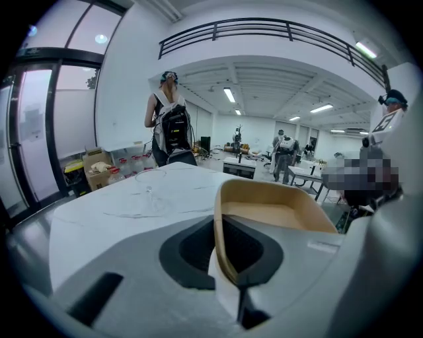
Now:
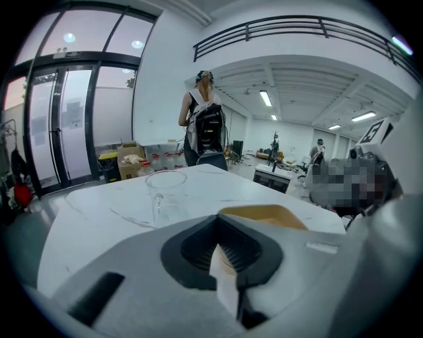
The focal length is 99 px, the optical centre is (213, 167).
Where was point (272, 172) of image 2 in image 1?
[239, 163]
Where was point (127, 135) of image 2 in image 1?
[90, 142]
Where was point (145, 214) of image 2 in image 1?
[133, 208]
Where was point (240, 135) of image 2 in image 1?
[207, 130]
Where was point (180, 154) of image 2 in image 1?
[148, 156]
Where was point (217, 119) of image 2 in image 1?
[182, 119]
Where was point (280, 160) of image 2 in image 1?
[246, 151]
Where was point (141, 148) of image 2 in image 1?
[107, 155]
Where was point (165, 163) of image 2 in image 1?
[134, 167]
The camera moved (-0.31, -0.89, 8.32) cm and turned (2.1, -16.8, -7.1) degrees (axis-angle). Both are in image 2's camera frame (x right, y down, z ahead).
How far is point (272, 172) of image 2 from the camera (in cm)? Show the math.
Match in image 1: (239, 163)
Lens distortion: too large to triangulate
Depth by eye ≈ 142.2 cm
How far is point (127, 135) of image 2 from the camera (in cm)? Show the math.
Match in image 1: (90, 142)
Lens distortion: too large to triangulate
Depth by eye ≈ 173.6 cm
